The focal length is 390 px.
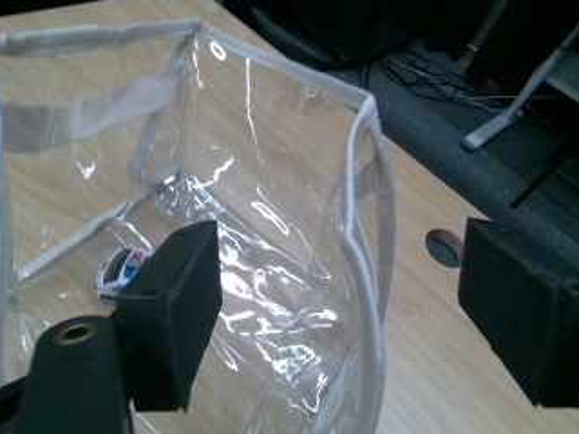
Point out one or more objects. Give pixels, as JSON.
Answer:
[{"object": "toy car", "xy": [122, 270]}]

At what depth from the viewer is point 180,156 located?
36.6cm

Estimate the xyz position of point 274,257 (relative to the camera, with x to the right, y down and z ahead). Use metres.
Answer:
(-0.013, 0.037, 0.358)

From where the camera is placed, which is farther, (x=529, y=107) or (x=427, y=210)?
(x=529, y=107)

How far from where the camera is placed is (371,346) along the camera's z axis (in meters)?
0.121

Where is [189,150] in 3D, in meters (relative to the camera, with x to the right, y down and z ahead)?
(-0.103, -0.068, 0.409)

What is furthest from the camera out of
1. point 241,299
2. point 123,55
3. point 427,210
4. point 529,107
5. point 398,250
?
point 529,107

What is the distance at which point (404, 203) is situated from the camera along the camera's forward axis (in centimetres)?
43.2

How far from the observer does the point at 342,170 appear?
0.549ft

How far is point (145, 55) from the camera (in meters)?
0.296

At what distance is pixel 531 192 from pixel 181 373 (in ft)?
5.067

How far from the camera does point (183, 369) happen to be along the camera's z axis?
0.072 meters

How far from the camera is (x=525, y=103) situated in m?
1.664

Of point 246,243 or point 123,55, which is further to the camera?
point 246,243

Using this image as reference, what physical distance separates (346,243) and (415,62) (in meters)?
1.897

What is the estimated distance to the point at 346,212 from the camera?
0.497 feet

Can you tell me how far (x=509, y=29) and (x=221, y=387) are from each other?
6.227ft

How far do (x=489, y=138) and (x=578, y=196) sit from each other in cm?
41.3
